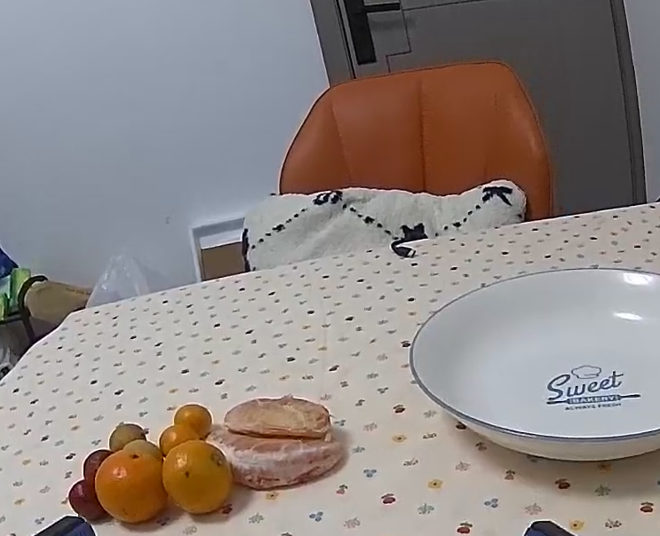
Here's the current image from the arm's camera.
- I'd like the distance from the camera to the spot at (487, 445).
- 350 mm
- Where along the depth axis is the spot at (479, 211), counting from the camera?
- 995 mm
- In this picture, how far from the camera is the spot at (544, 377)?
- 392 mm
